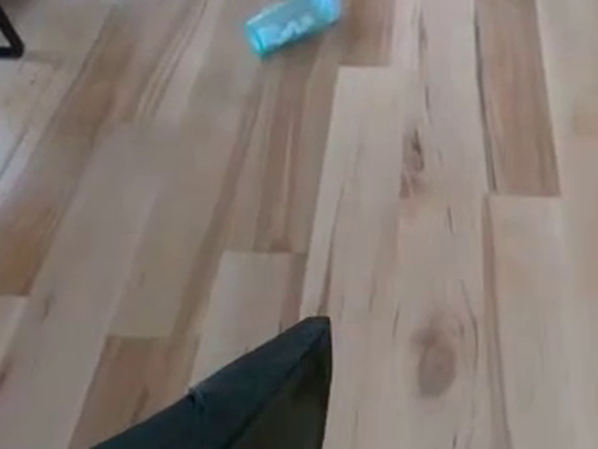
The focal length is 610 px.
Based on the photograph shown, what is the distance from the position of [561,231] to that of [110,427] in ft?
0.761

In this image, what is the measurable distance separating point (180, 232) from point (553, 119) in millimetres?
223

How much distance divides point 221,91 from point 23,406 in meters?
0.207

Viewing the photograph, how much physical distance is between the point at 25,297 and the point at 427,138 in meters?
0.224

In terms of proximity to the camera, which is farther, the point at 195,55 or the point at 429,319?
the point at 195,55

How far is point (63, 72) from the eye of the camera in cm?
42.8

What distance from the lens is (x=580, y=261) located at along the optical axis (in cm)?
28.9

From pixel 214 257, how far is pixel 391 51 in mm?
184

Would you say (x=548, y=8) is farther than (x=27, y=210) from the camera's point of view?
Yes

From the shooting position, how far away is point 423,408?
0.851 feet

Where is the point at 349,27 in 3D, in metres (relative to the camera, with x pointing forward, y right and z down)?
(0.423, 0.036, -0.135)

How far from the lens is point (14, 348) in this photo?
1.018 ft

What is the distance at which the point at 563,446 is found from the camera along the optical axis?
239 millimetres

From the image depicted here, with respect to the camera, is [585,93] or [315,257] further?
[585,93]

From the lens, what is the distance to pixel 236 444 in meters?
0.064

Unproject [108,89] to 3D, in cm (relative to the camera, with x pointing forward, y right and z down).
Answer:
(41.3, -11.5, -8.3)

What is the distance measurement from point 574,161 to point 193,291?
218 millimetres

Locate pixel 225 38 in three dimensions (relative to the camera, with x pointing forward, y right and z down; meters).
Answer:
(0.430, -0.046, -0.124)

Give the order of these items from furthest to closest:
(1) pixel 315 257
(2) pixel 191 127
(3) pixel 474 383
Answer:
(2) pixel 191 127 > (1) pixel 315 257 > (3) pixel 474 383

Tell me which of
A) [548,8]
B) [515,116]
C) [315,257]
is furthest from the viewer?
[548,8]

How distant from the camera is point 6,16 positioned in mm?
473

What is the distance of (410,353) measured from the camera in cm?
27.5

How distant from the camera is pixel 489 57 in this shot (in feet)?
1.271
